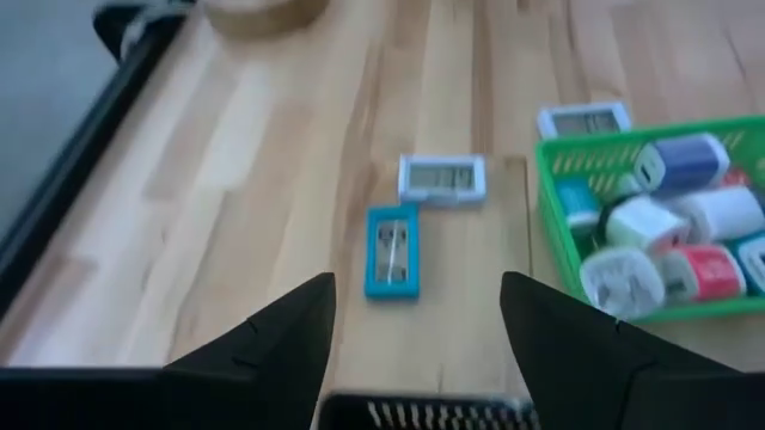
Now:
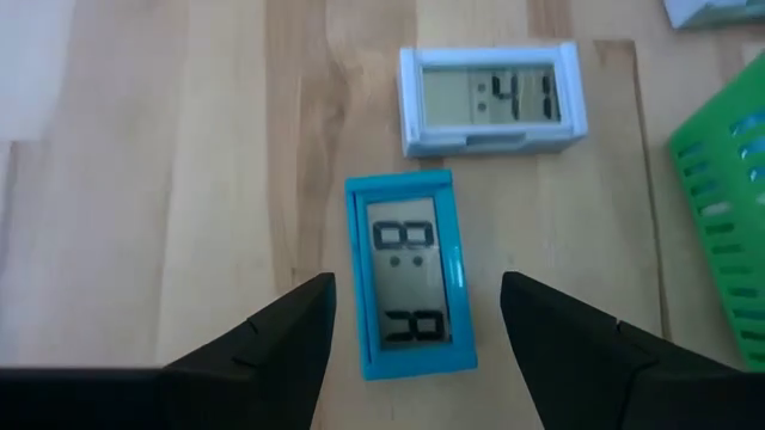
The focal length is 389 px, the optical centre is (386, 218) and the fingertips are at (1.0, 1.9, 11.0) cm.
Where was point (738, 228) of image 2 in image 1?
[565, 245]
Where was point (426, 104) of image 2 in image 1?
[409, 179]
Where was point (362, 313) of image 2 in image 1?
[368, 265]
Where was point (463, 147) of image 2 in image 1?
[426, 199]
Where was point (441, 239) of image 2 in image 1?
[409, 237]
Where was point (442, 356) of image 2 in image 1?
[403, 287]
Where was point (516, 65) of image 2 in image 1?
[456, 165]
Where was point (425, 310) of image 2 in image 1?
[397, 267]
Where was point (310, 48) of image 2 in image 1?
[362, 156]
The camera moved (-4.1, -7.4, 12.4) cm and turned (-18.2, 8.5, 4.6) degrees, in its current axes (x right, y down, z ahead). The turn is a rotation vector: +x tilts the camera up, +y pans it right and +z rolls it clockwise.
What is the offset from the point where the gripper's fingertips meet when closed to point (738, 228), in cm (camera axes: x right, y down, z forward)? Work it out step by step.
Match in image 1: (565, 245)
Lens distortion: small
Corrected for the turn = (565, 245) rotated by (18.2, -8.5, -4.6) degrees = (500, 109)
Disparity in x = 500 - 738 = -238 px
Pixels from centre = 500 - 386 = 114 px
Depth = (focal length * move right - pixels from centre * move ahead) / disparity = (389 * (-4.1) - 114 * 12.4) / (-238) = (-1594.9 - 1413.6) / (-238) = -3008.5 / (-238) = 12.6 cm
Right of the camera: about 11.6 cm
Down from the camera: about 0.3 cm
Offset = (right, down, depth) - fingertips = (11.6, 0.3, 12.6) - (1.0, 1.9, 11.0) = (10.6, -1.6, 1.6) cm
Between the fingers? no
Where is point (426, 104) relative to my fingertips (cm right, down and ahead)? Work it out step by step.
Match in image 1: (409, 179)
Lens distortion: small
Corrected for the turn = (409, 179) rotated by (18.2, -8.5, -4.6) degrees = (341, 45)
Disparity in x = 341 - 426 = -85 px
Pixels from centre = 341 - 386 = -45 px
Depth = (focal length * move right - pixels from centre * move ahead) / disparity = (389 * (-4.1) - (-45) * 12.4) / (-85) = (-1594.9 - (-558)) / (-85) = -1036.9 / (-85) = 12.2 cm
Right of the camera = (x - centre x) * depth / focal length = (426 - 386) * 12.2 / 389 = 1.3 cm
Down from the camera = (y - centre y) * depth / focal length = (104 - 218) * 12.2 / 389 = -3.6 cm
Offset = (right, down, depth) - fingertips = (1.3, -3.6, 12.2) - (1.0, 1.9, 11.0) = (0.3, -5.5, 1.2) cm
Between the fingers? no
